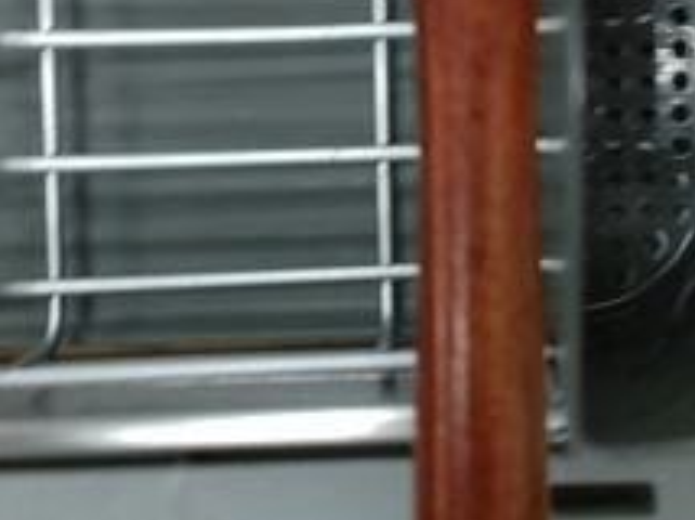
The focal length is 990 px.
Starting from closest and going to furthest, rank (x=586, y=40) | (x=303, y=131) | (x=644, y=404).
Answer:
1. (x=644, y=404)
2. (x=586, y=40)
3. (x=303, y=131)

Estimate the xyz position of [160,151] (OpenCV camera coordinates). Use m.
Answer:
(-0.050, -0.029, 0.270)

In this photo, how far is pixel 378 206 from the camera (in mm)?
264

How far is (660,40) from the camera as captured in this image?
0.785ft

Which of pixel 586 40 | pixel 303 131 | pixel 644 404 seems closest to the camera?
pixel 644 404

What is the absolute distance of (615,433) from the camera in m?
0.155

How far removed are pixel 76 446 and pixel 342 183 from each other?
106 mm

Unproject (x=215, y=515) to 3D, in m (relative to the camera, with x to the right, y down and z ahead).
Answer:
(-0.024, 0.047, 0.188)

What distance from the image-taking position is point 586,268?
247 millimetres

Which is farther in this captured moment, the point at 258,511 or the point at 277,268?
the point at 277,268

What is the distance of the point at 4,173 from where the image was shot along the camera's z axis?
0.274m

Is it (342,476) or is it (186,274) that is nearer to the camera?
(342,476)

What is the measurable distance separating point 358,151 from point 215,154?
0.120ft

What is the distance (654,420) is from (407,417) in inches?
1.79

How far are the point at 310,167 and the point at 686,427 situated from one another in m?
0.139

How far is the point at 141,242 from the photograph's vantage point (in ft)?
0.893

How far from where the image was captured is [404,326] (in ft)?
0.849

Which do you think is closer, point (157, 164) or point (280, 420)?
point (280, 420)

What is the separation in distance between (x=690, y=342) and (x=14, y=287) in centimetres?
16.4

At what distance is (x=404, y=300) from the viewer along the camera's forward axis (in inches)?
10.22

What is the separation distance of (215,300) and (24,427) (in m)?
0.087

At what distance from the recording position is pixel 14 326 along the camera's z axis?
274mm

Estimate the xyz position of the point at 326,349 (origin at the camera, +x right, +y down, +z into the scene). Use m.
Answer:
(-0.006, 0.024, 0.264)
